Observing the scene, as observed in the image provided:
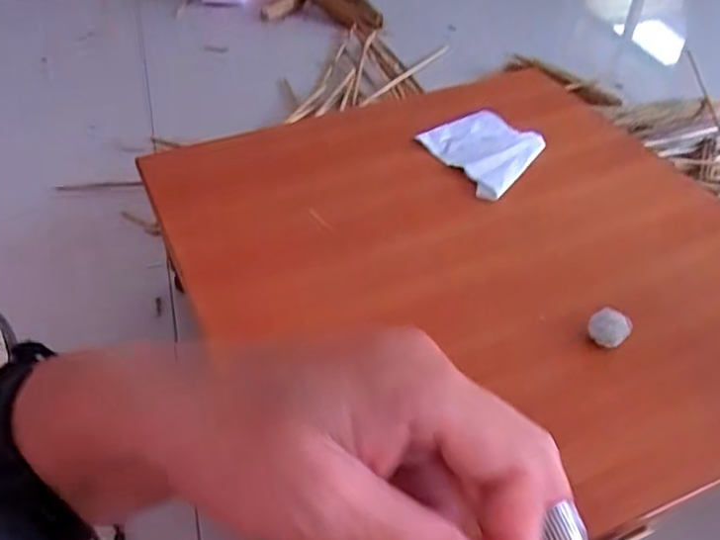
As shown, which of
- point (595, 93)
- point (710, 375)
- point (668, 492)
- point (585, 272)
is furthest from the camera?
point (595, 93)

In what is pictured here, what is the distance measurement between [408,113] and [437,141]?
6.8 centimetres

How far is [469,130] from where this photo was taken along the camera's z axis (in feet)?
3.135

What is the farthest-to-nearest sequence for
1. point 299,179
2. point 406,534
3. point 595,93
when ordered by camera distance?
point 595,93, point 299,179, point 406,534

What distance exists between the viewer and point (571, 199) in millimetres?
840

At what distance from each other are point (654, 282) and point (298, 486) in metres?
0.684

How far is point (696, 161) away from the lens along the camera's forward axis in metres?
1.310

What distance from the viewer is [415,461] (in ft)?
0.652

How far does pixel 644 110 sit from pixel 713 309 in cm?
79.2

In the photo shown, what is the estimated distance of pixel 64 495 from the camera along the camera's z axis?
0.737 ft

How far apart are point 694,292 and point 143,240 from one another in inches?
34.74

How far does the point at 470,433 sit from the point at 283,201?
26.39 inches

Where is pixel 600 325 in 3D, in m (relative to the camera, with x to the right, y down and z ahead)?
(0.241, 0.056, 0.673)

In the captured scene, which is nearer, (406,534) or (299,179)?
(406,534)

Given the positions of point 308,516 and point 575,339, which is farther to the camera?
point 575,339

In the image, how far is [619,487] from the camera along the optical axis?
580 mm

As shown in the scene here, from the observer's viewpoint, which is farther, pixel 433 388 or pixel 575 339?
pixel 575 339

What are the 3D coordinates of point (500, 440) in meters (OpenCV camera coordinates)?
(0.036, 0.044, 0.170)

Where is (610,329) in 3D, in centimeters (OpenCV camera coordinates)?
(25.0, 6.0, 67.2)

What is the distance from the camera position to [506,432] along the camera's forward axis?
17.1 centimetres

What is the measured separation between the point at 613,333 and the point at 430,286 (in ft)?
0.621

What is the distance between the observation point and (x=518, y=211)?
83.0 cm

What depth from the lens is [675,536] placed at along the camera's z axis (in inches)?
34.74
